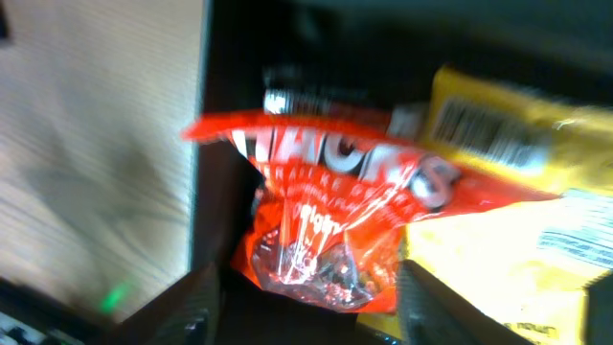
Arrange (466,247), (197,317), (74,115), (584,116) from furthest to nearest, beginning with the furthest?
(74,115), (466,247), (584,116), (197,317)

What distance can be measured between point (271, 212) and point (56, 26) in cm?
19.6

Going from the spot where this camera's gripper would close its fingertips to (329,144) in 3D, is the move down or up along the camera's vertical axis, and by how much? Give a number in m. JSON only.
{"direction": "up", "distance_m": 0.046}

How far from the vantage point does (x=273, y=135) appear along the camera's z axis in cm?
12.8

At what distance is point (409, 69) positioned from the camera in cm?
15.8

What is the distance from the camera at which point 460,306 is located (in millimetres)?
65

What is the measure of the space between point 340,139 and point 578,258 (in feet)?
0.358

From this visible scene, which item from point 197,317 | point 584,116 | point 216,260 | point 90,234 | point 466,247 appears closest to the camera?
point 197,317

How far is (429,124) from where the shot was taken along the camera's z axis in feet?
0.441

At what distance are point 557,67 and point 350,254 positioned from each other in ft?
0.422

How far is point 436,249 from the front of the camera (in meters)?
0.147

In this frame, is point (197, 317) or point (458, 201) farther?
point (458, 201)

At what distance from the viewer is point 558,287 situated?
13.7cm

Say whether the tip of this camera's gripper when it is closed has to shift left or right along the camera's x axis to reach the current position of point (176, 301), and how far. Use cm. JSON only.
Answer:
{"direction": "left", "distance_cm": 2.9}

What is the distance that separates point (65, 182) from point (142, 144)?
0.102m

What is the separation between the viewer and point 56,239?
0.307 meters

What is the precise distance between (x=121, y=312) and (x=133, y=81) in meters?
0.257

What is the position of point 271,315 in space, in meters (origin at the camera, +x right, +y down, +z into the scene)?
(-0.020, 0.091, 0.195)

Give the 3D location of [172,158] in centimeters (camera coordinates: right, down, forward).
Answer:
(-9.5, -0.9, 22.5)

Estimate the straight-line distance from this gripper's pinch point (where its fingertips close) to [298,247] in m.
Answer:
0.060

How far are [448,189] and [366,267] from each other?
5.6 centimetres

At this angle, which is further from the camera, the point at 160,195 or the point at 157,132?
the point at 160,195

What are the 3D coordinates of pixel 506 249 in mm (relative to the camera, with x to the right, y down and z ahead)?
(89, 35, 136)

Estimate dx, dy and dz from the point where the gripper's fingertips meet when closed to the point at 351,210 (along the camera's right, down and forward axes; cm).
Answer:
(2.2, -1.7, 4.3)

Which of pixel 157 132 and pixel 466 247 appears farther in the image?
pixel 157 132

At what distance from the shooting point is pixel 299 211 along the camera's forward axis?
5.75 inches

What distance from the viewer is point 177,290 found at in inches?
2.94
